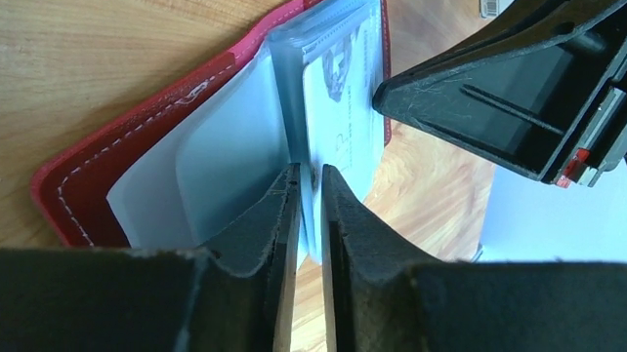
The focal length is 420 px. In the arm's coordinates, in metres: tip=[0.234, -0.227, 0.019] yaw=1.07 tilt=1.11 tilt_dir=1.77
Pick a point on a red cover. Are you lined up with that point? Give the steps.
Red cover: pixel (73, 180)
Going straight down, the gripper lands at: (275, 163)
Offset right in the picture ~ -0.075 m
Offset up in the picture ~ 0.020 m, after correcting for the viewing angle (in raw pixels, the point is below the landing spot)
Picture right, in the arm's axes = (cos(yaw), sin(yaw)) = (cos(1.07), sin(1.07)) = (0.480, 0.877)
Picture up, in the arm's axes = (-sin(yaw), cos(yaw)) = (-0.877, 0.480)
Move = offset right * picture right + offset up * picture up = -0.075 * (0.480, 0.877) + 0.020 * (-0.877, 0.480) = (-0.054, -0.056) m
Target = tip + move = (0.234, -0.227) + (-0.054, -0.056) = (0.180, -0.283) m
Length of the move = sqrt((-0.054)**2 + (-0.056)**2) = 0.078 m
Lined up (within 0.02 m)? 0.078 >= 0.02, so no
